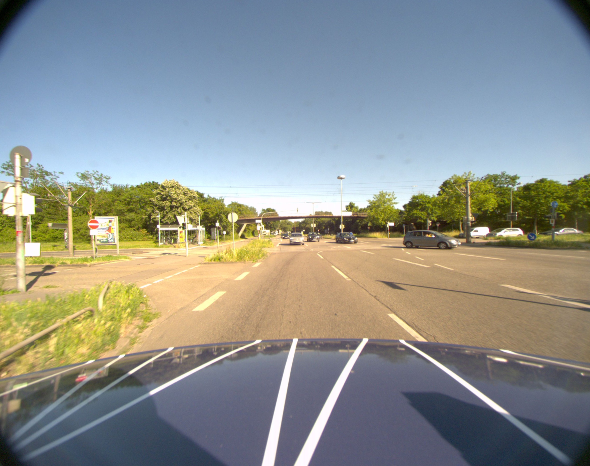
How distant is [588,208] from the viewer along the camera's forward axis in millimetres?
40642

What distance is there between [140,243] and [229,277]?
1227 inches

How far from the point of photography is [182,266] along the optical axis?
1166cm

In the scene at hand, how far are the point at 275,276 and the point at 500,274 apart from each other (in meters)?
8.16

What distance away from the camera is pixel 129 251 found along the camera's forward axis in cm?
2295

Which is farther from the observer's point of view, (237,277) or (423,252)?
(423,252)

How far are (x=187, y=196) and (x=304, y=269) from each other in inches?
1365

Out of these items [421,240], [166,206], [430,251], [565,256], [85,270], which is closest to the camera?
[85,270]

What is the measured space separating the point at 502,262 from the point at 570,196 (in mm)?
55101

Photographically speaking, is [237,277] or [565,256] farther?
[565,256]

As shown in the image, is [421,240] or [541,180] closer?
[421,240]

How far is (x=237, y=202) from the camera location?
62.0 meters

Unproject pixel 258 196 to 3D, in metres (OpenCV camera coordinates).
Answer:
(-3.59, -3.65, 19.65)

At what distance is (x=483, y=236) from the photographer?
32.7m

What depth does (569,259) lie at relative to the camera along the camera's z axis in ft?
33.6

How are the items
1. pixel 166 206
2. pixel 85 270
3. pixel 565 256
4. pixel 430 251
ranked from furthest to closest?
1. pixel 166 206
2. pixel 430 251
3. pixel 565 256
4. pixel 85 270

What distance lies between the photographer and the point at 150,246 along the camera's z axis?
26422mm

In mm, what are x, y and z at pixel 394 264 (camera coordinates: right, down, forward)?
(4794, 1447, 10093)

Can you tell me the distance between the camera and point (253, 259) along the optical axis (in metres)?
12.3

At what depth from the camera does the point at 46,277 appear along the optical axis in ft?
29.6

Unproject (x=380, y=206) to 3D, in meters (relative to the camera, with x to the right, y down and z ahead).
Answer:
(18.85, -6.29, 46.06)

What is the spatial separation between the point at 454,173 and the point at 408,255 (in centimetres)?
3459

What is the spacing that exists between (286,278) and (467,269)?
7.45 m
